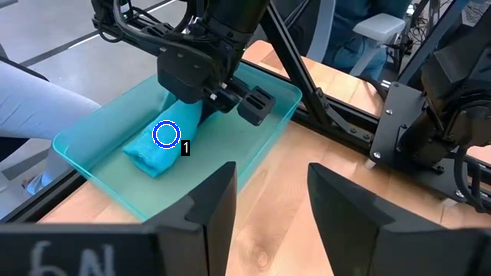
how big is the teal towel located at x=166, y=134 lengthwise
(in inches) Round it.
5 inches
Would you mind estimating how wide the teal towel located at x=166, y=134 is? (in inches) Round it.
2 inches
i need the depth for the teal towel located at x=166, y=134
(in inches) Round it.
12 inches
